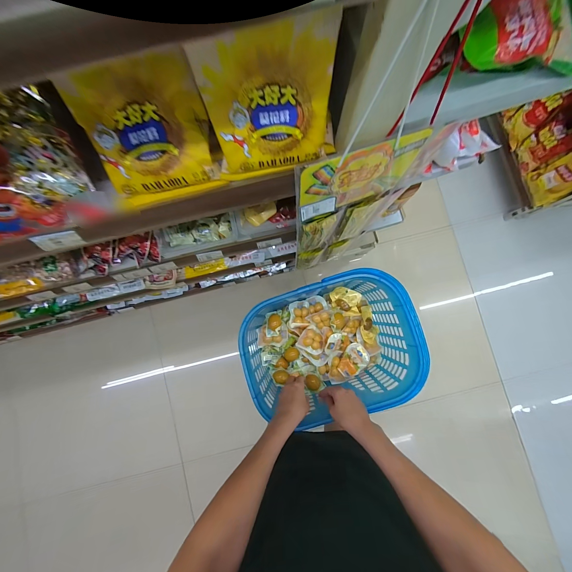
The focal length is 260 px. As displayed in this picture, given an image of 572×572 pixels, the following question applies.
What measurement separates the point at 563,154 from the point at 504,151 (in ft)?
0.72

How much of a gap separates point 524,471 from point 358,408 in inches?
54.18

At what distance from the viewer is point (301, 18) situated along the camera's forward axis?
230 millimetres

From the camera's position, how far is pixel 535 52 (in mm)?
296

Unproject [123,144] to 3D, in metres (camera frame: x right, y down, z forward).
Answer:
(-0.187, -0.163, 0.295)

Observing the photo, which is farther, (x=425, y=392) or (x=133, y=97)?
(x=425, y=392)

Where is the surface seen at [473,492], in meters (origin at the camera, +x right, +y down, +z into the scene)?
(0.981, 1.080, 1.339)

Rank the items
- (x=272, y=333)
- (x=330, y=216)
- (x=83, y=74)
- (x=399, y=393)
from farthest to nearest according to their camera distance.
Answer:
(x=272, y=333)
(x=399, y=393)
(x=330, y=216)
(x=83, y=74)

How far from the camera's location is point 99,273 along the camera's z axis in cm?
56.6

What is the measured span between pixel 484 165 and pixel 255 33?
1.70 meters

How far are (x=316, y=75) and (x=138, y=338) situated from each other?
1962 millimetres

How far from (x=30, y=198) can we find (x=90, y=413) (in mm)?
1627

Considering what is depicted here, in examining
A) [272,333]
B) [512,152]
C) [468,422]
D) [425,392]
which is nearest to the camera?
[272,333]

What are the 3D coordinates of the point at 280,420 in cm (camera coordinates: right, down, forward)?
(-1.0, 25.4, 48.1)

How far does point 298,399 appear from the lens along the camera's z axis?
52.7cm

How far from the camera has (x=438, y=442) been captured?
4.821 ft

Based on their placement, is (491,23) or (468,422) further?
(468,422)

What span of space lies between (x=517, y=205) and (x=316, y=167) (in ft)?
4.65

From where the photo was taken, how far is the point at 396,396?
0.58m

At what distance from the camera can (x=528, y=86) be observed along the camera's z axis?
319mm

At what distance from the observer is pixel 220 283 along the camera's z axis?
1092 mm

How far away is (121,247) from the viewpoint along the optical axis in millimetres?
539

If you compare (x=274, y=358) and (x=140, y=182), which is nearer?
(x=140, y=182)
